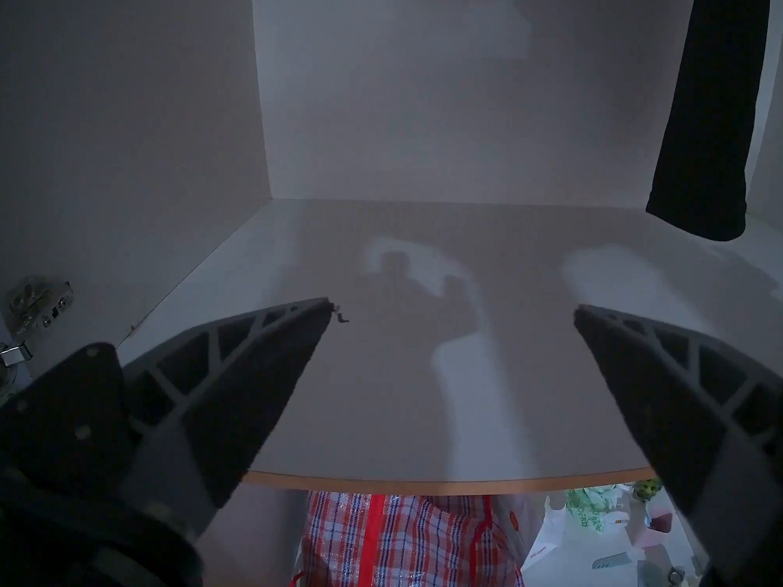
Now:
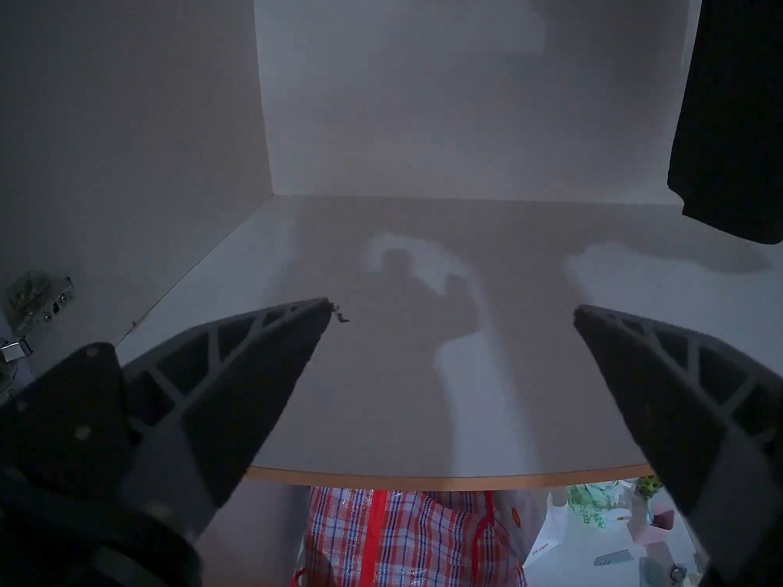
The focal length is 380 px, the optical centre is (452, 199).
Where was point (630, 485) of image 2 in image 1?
[628, 488]
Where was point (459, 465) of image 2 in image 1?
[456, 469]
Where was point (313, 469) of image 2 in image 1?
[312, 472]
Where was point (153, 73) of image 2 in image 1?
[153, 77]
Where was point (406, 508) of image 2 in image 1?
[404, 512]
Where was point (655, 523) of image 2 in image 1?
[653, 526]
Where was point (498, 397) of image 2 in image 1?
[496, 400]
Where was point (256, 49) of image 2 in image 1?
[254, 52]
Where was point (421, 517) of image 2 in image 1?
[419, 521]
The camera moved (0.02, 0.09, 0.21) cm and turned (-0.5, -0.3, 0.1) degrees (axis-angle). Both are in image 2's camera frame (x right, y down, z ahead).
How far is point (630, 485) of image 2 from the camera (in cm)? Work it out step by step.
Same point in image 1: (628, 488)
Lens distortion: too large to triangulate
Depth by eye ≈ 85.7 cm
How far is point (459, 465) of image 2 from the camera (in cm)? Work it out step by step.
Same point in image 1: (456, 469)
Lens distortion: too large to triangulate
Depth by eye ≈ 24.6 cm
